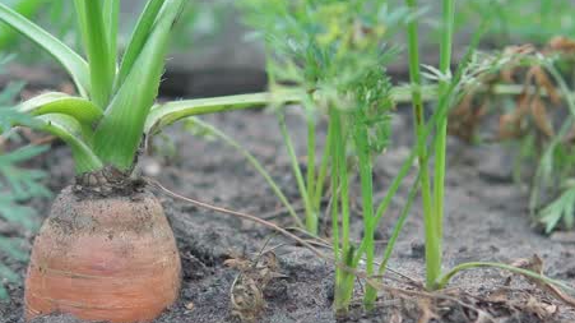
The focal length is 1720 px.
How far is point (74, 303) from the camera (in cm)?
44.5
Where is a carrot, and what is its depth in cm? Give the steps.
Pixel: (105, 254)
Edge pixels: (24, 299), (165, 218)
Size in the image = √((165 - 24)² + (299 - 218)²) = 163 px
Actual size ≈ 4.2 cm
Distance from the camera = focal length · actual size / size in the image = 1720 · 4.2 / 163 = 44.3 cm
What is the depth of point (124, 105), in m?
0.445
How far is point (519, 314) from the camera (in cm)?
42.9
